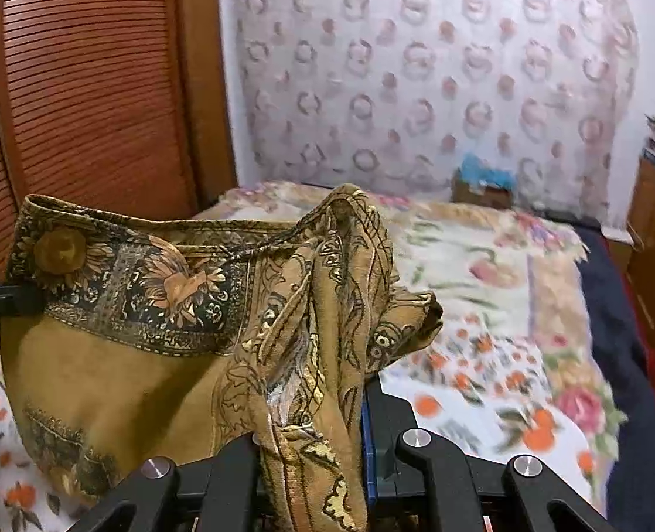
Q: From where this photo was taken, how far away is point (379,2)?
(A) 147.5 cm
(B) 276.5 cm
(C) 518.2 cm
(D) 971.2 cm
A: A
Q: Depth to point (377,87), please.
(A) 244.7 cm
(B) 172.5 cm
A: B
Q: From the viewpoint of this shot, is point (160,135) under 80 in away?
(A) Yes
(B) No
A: A
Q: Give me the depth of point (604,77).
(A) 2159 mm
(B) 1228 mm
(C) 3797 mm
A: B
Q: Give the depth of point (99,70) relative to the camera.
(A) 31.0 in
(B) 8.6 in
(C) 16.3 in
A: A
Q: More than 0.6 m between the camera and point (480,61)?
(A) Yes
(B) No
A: A
